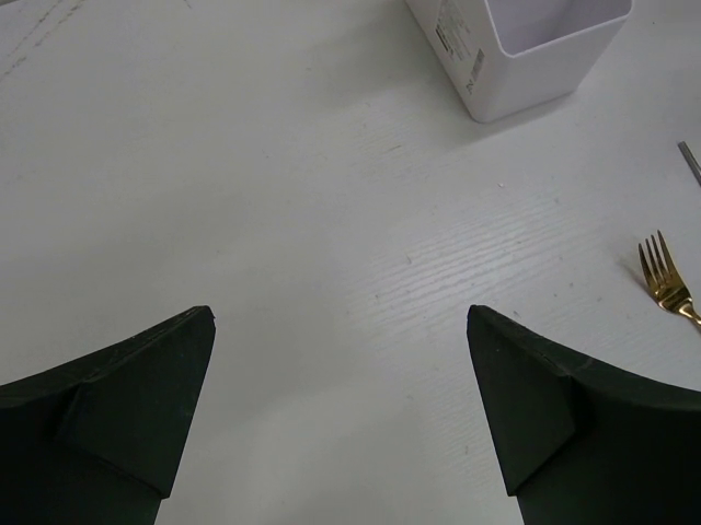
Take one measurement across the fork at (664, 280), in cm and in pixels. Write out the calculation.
Physical span ≈ 5.3 cm
Edges: (645, 240), (680, 314)
Span in the image = √((680 − 645)² + (314 − 240)²) = 82 px
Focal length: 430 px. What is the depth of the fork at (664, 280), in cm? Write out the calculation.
Depth = focal length × physical span ÷ span in the image = 430 × 5.3 ÷ 82 = 27.8 cm
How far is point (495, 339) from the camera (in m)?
0.12
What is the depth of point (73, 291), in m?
0.30
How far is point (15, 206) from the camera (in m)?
0.32
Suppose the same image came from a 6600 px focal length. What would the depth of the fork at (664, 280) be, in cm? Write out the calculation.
Depth = focal length × physical span ÷ span in the image = 6600 × 5.3 ÷ 82 = 426.6 cm
